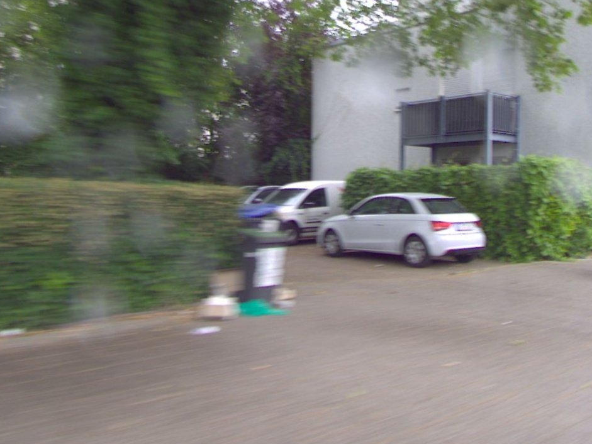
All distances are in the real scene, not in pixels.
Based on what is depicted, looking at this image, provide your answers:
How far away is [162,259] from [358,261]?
646 centimetres

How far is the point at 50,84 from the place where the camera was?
801cm

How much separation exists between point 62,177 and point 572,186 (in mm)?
10456

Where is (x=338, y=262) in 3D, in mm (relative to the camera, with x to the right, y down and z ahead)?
(851, 794, 12707)

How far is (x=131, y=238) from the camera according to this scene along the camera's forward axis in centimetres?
677

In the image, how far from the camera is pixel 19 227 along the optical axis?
6027 mm

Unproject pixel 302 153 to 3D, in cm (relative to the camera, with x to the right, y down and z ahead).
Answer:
(22, -236, 2222)

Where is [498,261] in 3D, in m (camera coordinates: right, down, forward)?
(4.14, 0.78, 12.77)

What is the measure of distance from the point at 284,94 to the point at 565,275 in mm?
13310

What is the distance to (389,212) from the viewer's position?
12765mm

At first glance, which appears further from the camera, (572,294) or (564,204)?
(564,204)

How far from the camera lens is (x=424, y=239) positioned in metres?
12.0

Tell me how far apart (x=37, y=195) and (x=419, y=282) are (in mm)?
5876

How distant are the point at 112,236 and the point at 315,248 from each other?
30.8ft

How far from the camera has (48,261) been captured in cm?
624

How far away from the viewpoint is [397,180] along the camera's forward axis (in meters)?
15.5

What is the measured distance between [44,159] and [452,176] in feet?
31.1

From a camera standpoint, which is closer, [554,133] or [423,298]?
[423,298]

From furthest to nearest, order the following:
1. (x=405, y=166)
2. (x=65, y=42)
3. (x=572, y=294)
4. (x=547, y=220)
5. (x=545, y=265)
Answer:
(x=405, y=166) > (x=547, y=220) > (x=545, y=265) > (x=572, y=294) > (x=65, y=42)

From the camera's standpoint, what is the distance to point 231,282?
776 cm

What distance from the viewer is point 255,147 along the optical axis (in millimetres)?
23478

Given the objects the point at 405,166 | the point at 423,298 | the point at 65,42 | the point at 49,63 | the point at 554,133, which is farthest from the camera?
the point at 405,166

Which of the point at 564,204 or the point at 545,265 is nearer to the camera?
the point at 545,265
